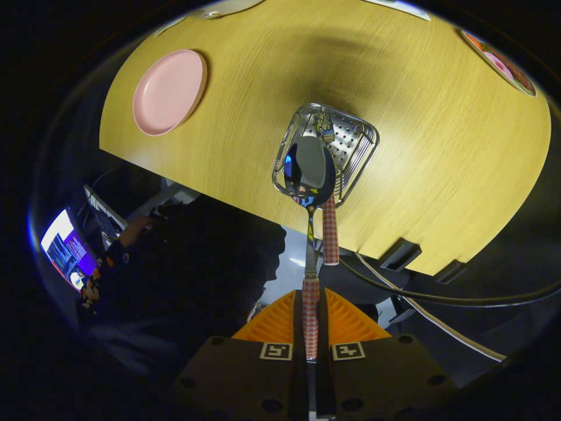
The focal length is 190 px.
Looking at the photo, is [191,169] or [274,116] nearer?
[274,116]

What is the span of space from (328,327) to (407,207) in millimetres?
258

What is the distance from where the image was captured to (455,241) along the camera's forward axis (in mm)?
252

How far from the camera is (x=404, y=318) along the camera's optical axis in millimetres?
649

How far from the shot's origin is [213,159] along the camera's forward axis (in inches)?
12.23

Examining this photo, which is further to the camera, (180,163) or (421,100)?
(180,163)

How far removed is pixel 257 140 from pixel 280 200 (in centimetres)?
12.0

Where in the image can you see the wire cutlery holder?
(357, 137)

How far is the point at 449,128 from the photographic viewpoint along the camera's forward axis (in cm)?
15.8

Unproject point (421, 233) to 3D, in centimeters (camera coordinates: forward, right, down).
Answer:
(27.0, 24.7, 4.5)

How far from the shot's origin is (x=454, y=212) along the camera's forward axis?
0.22 m

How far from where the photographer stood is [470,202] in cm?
20.1

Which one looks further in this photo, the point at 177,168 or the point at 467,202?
the point at 177,168

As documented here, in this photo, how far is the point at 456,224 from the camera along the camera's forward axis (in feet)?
0.77

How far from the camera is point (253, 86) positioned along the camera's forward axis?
0.707 ft

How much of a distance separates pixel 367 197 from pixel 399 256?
152 millimetres

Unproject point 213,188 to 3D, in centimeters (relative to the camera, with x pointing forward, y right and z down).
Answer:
(34.9, -12.9, -4.8)
